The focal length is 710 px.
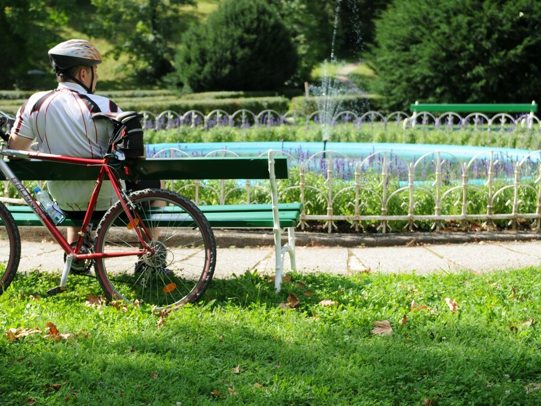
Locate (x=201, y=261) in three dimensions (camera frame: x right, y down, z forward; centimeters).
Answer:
(-50, 43, 514)

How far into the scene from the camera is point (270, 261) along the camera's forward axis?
5.44 m

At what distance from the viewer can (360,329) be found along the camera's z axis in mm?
3671

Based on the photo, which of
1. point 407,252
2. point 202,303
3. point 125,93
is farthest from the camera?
point 125,93

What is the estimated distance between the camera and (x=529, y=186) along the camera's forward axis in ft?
21.3

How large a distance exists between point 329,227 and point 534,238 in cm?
174

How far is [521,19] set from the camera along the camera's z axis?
59.4 feet

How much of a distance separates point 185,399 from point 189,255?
2042 mm

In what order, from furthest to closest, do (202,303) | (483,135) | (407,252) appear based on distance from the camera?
(483,135)
(407,252)
(202,303)

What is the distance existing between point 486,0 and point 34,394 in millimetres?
17394

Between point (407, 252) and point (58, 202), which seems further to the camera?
point (407, 252)

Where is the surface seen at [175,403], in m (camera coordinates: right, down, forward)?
(-0.39, 0.82, 2.88)

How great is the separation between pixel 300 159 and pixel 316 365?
5362 mm

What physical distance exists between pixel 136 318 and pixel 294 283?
3.70 feet

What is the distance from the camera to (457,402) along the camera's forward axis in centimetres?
293

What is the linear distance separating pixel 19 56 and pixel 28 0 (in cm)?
293

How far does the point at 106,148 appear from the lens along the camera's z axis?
4201mm

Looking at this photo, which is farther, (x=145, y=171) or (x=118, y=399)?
(x=145, y=171)

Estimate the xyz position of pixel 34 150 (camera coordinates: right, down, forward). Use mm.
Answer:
(-1413, -312, 4209)

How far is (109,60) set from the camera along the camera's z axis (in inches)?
1444

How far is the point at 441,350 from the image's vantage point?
11.1ft

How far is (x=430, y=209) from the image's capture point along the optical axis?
6.54 meters

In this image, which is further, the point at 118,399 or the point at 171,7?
the point at 171,7
